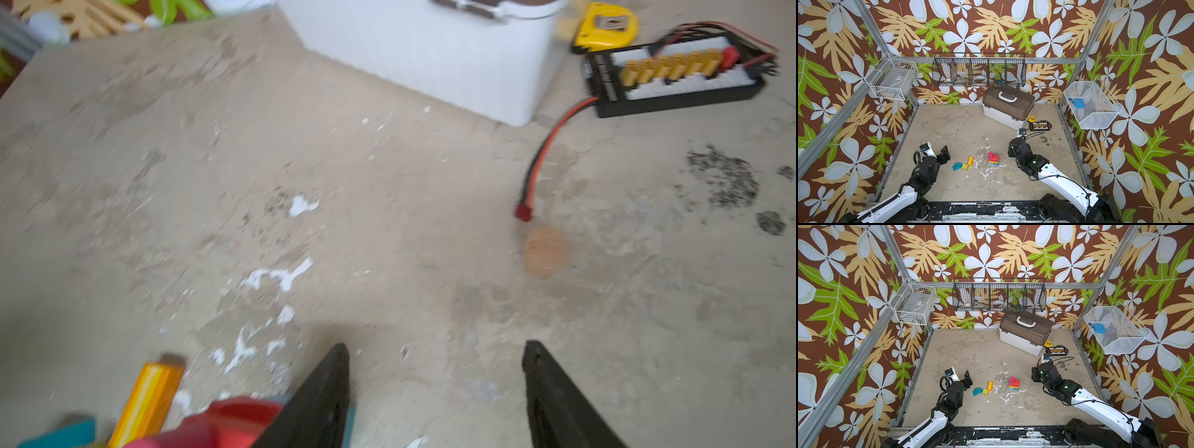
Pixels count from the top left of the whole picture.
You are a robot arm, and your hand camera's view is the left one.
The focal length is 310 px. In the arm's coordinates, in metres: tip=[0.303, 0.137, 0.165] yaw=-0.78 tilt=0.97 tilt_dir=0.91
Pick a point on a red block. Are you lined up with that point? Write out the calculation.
Red block: pixel (226, 424)
Going straight down, the gripper lands at: (468, 361)
Gap right in the image ≈ -0.124 m
Gap up in the image ≈ -0.027 m
Image right, in the arm's axes = (cos(yaw), sin(yaw)) = (cos(-0.78), sin(-0.78)) = (0.711, -0.703)
Image up, in the arm's axes = (-sin(yaw), cos(yaw)) = (0.703, 0.711)
Move = gap right × image right + gap up × image up = -0.124 × (0.711, -0.703) + (-0.027) × (0.703, 0.711) = (-0.107, 0.068) m
New position = tip + move = (0.303, 0.137) + (-0.107, 0.068) = (0.196, 0.205) m
Distance to move = √((-0.107)² + 0.068²) = 0.127 m
Lined up (within 0.02 m)? 0.127 ≥ 0.02, so no
